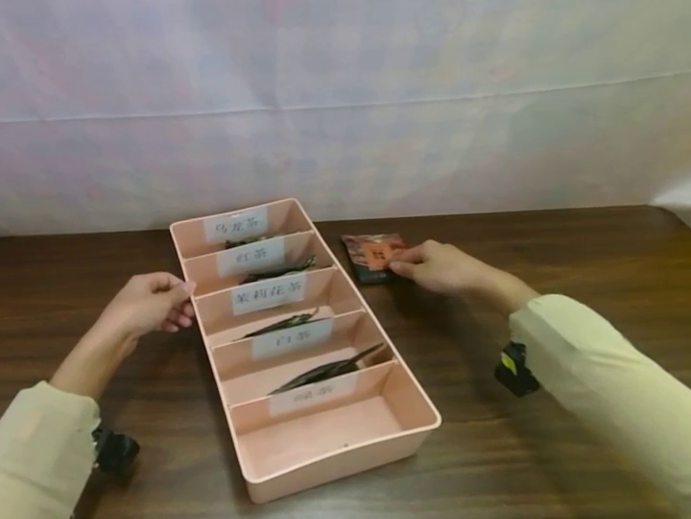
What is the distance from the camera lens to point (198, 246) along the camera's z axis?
551 millimetres

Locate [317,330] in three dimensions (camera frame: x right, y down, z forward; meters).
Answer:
(-0.027, 0.074, 0.458)

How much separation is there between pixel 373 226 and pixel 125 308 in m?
0.377

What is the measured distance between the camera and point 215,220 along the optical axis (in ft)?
1.757

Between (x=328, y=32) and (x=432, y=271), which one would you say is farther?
(x=432, y=271)

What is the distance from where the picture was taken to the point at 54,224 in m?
0.558

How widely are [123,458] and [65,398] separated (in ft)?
0.280

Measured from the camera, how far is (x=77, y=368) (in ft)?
1.078

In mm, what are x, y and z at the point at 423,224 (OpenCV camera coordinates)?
(107, -55, 710)

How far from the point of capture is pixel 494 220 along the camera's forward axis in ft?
2.412

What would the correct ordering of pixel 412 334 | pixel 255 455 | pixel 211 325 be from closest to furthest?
1. pixel 255 455
2. pixel 211 325
3. pixel 412 334

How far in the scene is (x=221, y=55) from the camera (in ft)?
1.236

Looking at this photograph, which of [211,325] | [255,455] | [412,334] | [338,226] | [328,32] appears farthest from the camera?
[338,226]

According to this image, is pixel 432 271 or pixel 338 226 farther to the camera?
pixel 338 226

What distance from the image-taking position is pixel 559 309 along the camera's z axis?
1.333ft

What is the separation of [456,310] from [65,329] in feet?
1.453

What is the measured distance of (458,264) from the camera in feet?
1.582

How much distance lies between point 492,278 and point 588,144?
0.838 feet

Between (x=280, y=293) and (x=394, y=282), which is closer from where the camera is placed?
(x=280, y=293)

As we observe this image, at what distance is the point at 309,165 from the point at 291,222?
0.095m

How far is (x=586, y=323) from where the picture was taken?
40.2 centimetres

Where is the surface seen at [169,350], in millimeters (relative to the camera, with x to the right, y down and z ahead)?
(-185, 109, 484)

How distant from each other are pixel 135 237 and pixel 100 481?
342 mm
